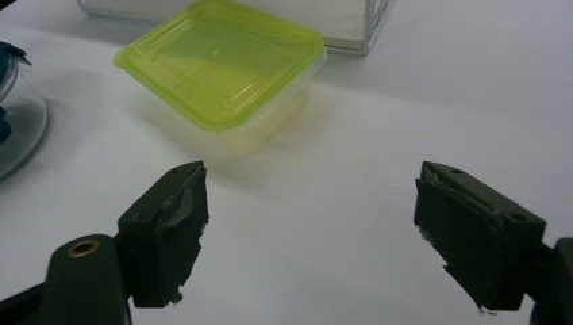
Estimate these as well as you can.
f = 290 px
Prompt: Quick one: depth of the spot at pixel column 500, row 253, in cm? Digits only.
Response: 6

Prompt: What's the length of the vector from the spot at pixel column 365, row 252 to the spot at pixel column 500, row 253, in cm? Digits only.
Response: 11

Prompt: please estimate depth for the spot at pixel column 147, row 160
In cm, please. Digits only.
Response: 24

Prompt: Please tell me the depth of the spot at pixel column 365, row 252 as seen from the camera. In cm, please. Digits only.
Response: 17

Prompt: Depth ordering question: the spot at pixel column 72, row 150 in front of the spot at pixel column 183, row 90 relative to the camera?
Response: no

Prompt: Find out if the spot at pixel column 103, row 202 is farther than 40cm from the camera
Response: no

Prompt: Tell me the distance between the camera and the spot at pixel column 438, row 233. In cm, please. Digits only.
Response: 8

